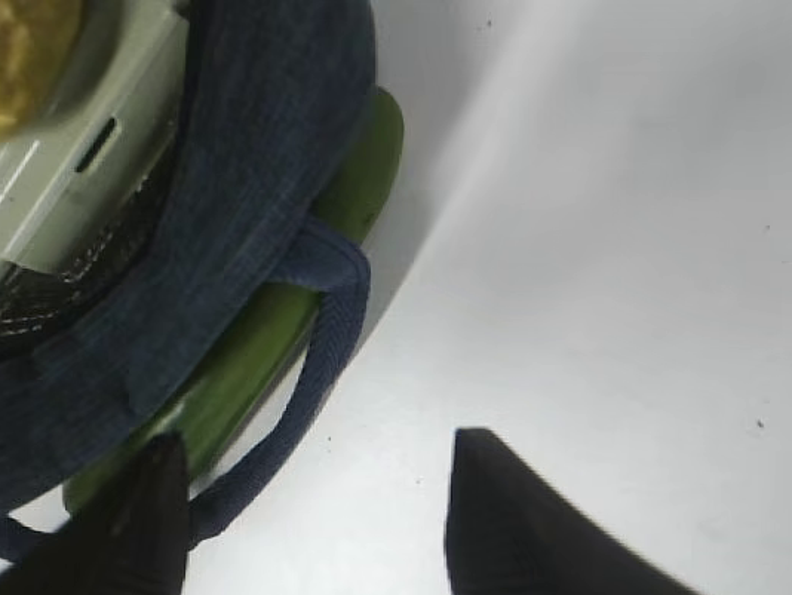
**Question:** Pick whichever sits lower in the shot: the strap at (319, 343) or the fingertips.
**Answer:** the fingertips

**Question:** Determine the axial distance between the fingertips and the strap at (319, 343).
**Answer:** 12.0 cm

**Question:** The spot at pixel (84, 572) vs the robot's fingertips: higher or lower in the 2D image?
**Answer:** lower

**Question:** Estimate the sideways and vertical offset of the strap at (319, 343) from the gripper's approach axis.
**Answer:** 0.4 cm right, 3.2 cm down

